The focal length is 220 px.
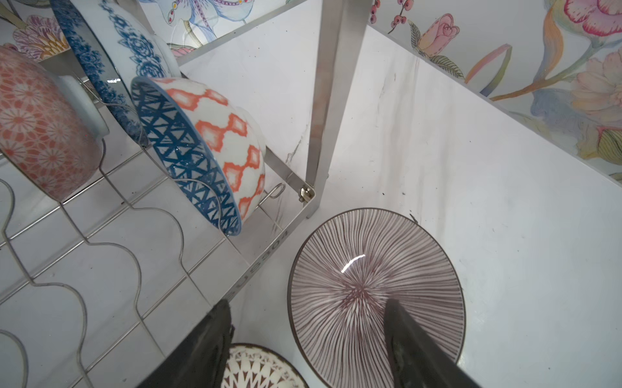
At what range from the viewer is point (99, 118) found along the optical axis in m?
0.185

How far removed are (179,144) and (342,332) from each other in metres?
0.205

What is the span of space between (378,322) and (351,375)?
4.5 cm

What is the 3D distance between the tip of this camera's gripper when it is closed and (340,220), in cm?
8.2

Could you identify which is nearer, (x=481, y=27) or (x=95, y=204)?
(x=95, y=204)

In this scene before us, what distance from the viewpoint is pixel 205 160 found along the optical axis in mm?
211

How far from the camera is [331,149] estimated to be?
0.493 feet

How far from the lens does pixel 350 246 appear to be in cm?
18.1

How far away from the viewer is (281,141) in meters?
0.280

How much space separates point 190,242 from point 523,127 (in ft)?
1.531

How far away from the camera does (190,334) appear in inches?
2.90

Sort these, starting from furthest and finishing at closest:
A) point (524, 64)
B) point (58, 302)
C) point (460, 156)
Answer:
point (524, 64)
point (460, 156)
point (58, 302)

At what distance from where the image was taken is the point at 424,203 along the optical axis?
0.260m

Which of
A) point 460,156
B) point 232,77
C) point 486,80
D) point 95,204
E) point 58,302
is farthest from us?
point 486,80

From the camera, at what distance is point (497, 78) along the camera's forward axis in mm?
377

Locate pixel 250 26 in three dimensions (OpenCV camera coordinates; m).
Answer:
(-0.100, -0.262, 0.378)

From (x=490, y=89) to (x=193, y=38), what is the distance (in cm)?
52.4

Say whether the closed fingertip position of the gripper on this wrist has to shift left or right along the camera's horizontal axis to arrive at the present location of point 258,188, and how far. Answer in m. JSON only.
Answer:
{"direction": "left", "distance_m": 0.034}

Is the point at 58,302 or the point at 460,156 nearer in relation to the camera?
the point at 58,302

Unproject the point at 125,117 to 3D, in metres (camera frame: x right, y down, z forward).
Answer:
(-0.195, -0.070, 0.233)

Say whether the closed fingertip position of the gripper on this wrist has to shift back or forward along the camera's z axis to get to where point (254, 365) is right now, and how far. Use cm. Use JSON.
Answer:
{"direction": "forward", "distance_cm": 5.6}

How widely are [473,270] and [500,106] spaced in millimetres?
328

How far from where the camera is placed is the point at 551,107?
0.352 metres

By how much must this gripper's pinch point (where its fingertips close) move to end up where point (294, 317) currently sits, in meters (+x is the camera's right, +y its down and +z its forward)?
(-0.008, 0.031, 0.054)

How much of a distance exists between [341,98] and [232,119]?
6.8cm

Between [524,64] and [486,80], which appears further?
[486,80]

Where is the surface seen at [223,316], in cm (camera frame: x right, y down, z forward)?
(-3.3, 4.7, 8.6)
